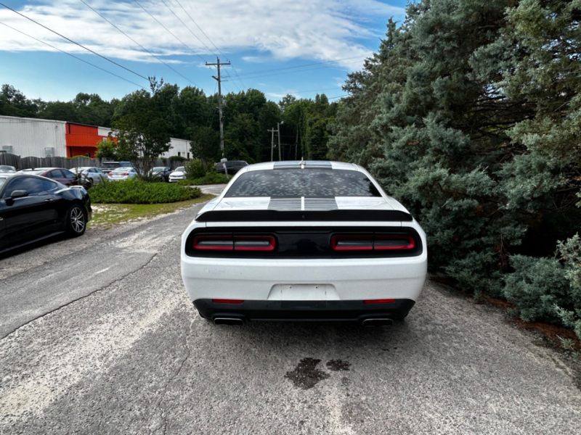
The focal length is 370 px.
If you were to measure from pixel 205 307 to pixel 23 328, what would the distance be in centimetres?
206

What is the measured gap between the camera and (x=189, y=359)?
116 inches

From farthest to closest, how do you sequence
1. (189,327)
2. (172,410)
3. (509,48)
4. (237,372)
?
1. (509,48)
2. (189,327)
3. (237,372)
4. (172,410)

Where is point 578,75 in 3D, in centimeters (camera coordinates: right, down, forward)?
(280, -139, 359)

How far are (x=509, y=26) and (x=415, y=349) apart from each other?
3826mm

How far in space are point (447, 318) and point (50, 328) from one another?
388 cm

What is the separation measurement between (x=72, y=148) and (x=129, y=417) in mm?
53263

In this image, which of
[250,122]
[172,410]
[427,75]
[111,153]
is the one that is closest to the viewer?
[172,410]

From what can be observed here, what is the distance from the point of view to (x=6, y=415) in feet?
7.59

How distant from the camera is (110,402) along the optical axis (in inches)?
94.8

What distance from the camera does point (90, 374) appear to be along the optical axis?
8.96 feet

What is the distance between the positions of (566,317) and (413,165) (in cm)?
326

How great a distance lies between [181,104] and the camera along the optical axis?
74062mm

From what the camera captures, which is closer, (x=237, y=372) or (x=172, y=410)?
(x=172, y=410)

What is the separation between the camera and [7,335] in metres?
3.38

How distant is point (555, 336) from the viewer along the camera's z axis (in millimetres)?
3377

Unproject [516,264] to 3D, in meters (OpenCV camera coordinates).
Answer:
(2.39, 0.50, 3.91)

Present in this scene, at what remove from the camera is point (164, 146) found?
1981 cm

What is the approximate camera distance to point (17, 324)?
11.8ft

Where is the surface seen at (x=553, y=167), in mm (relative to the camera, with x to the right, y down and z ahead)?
(2482, -477, 3488)

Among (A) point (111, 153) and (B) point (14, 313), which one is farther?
(A) point (111, 153)

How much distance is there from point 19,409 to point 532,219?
16.8ft

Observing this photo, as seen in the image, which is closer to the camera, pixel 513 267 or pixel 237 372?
pixel 237 372
